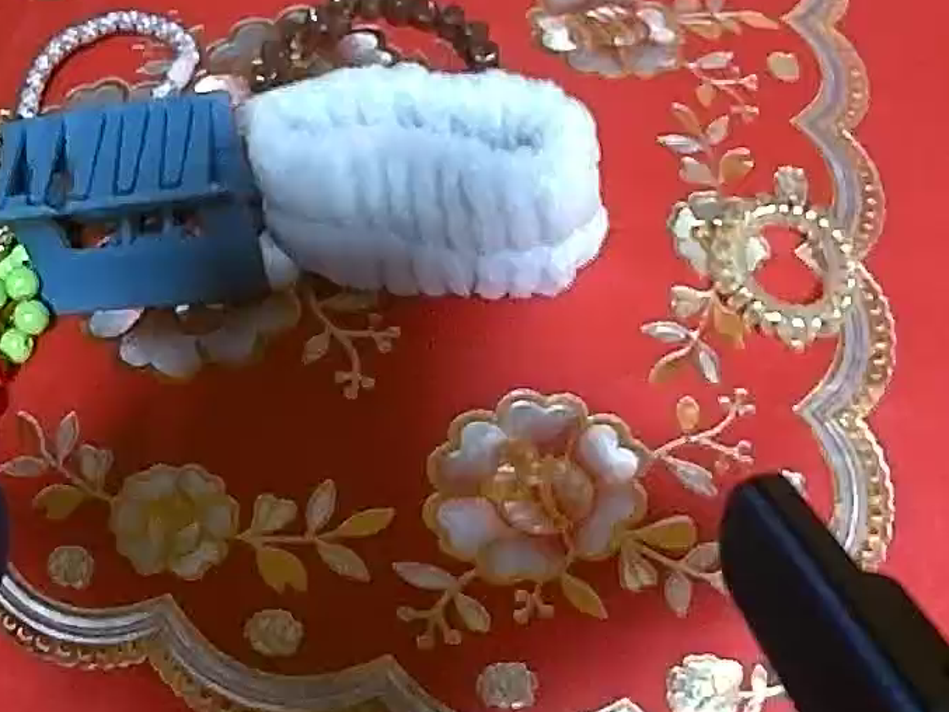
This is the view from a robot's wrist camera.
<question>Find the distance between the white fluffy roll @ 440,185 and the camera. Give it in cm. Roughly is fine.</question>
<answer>Close to 18 centimetres.</answer>
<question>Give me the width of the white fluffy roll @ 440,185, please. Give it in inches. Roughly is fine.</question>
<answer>Something like 2 inches.</answer>
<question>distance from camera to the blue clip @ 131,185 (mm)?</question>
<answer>Looks like 186 millimetres.</answer>
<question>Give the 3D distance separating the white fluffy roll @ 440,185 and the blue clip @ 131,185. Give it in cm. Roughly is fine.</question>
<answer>Approximately 7 centimetres.</answer>
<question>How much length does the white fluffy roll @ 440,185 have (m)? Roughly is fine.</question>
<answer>It comes to about 0.08 metres.</answer>
